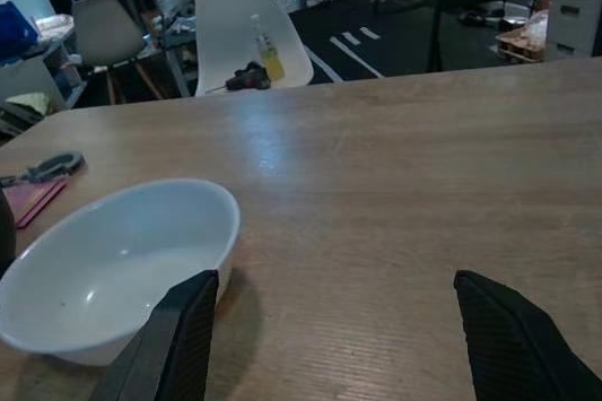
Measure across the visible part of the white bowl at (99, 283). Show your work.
Real size ≈ 14.6 cm
Edge pixels: (3, 340), (237, 203)
Apparent size = sqrt((237 - 3)^2 + (340 - 203)^2) = 271 px
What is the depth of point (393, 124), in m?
0.471
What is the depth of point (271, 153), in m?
0.483
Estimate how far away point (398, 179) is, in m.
0.388
